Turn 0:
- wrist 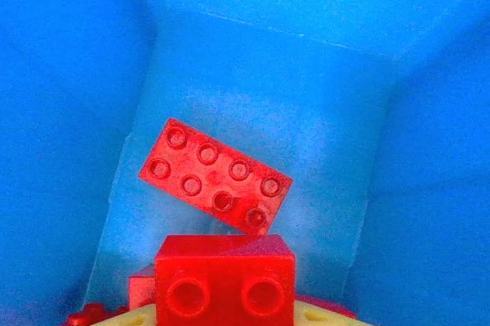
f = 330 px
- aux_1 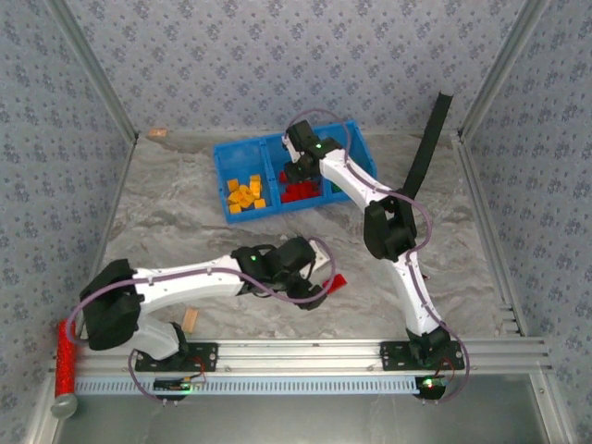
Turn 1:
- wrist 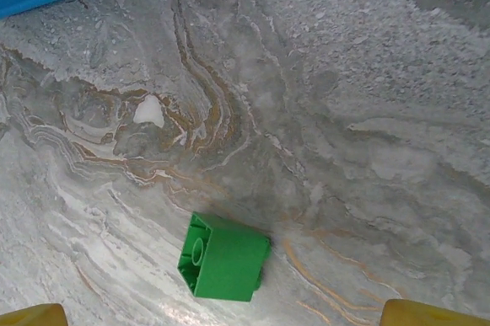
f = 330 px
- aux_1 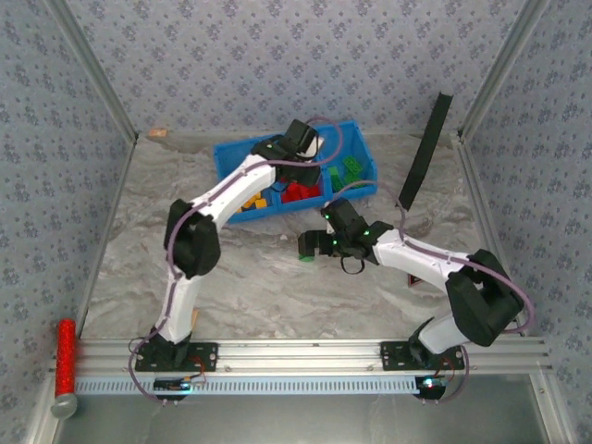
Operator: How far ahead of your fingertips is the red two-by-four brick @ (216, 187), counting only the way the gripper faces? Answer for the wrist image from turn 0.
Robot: 2.6 inches
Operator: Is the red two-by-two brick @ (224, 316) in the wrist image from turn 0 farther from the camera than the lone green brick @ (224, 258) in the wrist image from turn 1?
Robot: no
